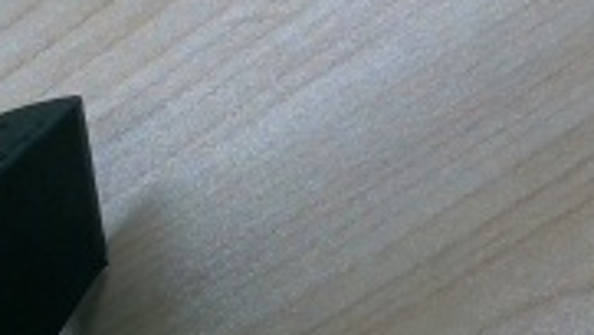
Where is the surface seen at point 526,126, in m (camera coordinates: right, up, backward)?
(0.033, 0.006, -0.099)

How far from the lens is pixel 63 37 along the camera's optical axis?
0.113 meters

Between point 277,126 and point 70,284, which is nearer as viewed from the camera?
point 70,284

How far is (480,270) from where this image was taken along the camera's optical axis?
3.67 inches

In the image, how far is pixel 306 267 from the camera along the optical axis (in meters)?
0.096

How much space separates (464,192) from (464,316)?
17 millimetres

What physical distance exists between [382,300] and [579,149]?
35 millimetres

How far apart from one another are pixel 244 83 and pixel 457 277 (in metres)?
0.042

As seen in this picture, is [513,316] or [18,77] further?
[18,77]

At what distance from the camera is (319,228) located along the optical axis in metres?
0.098

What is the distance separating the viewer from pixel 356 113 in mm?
103

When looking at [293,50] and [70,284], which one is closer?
[70,284]

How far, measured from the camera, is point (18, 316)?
75 mm

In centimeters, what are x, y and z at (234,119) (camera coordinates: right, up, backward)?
(-0.9, 0.7, -10.5)

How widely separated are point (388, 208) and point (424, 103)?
0.66 inches

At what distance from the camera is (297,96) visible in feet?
0.345

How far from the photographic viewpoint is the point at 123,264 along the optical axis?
0.099 meters

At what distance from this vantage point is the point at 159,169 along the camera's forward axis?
0.104m

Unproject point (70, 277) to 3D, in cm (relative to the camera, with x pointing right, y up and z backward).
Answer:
(-2.5, -1.2, -8.3)

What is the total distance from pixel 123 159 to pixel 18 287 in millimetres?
33
